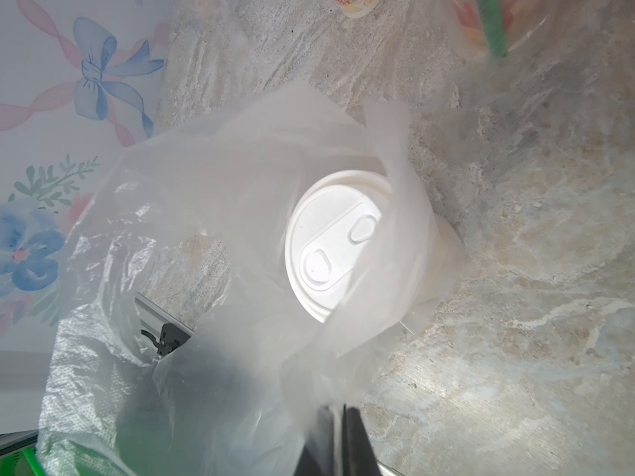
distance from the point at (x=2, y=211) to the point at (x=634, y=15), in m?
~0.806 meters
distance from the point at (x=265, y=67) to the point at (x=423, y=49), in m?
~0.224 meters
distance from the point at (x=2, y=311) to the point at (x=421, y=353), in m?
~0.672 meters
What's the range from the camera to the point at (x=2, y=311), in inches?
~21.7 inches
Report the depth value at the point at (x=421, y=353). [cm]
~32.2 centimeters
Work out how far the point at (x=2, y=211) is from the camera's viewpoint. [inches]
~20.4 inches
